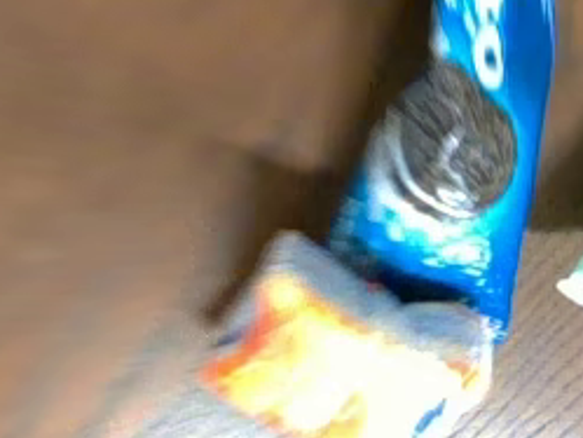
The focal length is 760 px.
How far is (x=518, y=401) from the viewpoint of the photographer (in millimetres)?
268

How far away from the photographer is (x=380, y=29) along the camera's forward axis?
0.244 meters

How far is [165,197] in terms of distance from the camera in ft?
0.812

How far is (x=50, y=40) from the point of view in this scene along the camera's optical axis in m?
0.236

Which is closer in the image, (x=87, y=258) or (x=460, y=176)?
(x=460, y=176)

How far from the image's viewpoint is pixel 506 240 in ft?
0.743

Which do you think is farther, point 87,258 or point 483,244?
point 87,258

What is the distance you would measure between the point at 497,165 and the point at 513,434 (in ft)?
0.337

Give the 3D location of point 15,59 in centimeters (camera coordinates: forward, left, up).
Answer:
(23.6, 9.0, 5.2)

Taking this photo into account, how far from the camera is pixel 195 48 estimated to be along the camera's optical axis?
0.788ft

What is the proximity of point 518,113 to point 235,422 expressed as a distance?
0.445 feet

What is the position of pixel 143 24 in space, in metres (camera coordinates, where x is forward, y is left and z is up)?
(0.238, 0.048, 0.063)

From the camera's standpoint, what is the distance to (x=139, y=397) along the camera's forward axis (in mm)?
258

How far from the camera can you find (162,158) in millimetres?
245

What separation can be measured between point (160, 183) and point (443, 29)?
0.101 meters

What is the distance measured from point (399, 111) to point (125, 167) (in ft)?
0.296

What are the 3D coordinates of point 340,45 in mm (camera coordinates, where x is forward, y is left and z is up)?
(244, -15, 56)

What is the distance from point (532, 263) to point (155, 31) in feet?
0.473

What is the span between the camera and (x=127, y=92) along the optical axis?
0.790 ft

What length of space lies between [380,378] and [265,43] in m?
0.108

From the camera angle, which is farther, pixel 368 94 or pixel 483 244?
pixel 368 94
